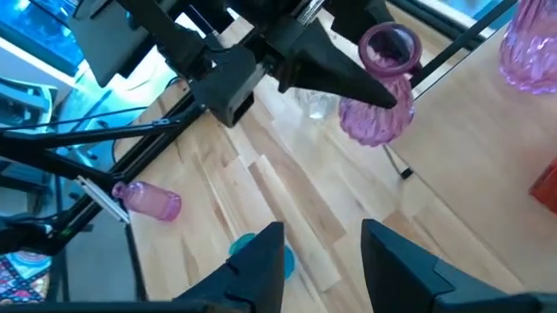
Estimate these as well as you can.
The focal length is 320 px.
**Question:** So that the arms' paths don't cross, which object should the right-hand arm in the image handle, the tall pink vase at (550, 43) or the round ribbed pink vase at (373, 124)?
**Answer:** The tall pink vase

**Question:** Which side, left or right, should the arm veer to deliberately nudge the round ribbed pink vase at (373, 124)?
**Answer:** Right

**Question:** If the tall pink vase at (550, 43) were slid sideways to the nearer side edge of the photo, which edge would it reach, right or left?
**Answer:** Right

